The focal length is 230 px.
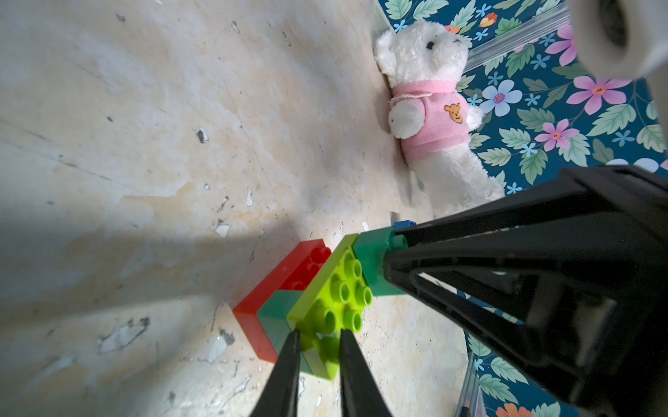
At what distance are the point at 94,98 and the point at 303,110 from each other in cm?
12.1

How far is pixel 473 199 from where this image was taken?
31.2cm

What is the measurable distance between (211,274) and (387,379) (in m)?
0.194

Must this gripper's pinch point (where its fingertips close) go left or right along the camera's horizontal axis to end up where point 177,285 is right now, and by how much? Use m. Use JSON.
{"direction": "left", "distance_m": 0.058}

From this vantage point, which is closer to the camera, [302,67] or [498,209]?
[498,209]

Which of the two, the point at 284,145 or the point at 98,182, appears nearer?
the point at 98,182

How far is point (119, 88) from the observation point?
88 mm

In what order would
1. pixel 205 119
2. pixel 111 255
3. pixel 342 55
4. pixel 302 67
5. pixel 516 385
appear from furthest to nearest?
pixel 516 385
pixel 342 55
pixel 302 67
pixel 205 119
pixel 111 255

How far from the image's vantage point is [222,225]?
112 mm

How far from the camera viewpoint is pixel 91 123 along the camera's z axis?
81 mm

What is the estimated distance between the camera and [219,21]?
0.130 meters

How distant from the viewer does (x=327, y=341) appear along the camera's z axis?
8.3 centimetres

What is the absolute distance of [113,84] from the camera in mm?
87

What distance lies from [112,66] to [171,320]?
0.307ft

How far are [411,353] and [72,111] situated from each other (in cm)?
32.1

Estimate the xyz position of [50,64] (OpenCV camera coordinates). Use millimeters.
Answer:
(-88, -44, 75)

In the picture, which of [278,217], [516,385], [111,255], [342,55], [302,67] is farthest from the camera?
[516,385]

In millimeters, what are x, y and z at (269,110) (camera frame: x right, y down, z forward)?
(-34, -59, 148)

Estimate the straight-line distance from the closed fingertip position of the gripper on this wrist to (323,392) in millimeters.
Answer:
73

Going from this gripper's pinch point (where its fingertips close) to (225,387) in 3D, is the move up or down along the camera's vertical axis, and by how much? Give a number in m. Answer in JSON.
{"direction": "down", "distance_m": 0.023}

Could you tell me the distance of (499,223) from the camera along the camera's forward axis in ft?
0.308

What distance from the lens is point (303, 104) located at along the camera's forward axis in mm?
179

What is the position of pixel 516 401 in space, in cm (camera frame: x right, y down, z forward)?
(45.4, 41.9, 54.3)

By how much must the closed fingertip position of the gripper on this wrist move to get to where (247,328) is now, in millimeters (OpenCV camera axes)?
(-34, 1, 12)

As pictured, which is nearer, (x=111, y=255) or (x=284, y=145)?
(x=111, y=255)

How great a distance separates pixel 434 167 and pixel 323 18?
24.5 cm

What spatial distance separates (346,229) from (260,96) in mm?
113
